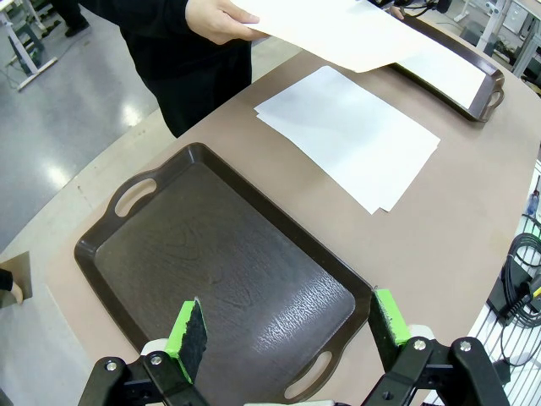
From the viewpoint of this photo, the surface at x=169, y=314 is 0.402 metres away.
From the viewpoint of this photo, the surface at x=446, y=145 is 0.522 metres away.
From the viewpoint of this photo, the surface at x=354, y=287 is 0.402 metres away.
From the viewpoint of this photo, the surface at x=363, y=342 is 0.383 metres away.
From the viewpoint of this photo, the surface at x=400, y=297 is 0.408 metres away.
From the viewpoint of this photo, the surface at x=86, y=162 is 1.654 metres away.
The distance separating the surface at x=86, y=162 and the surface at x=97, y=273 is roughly 1.551 metres.
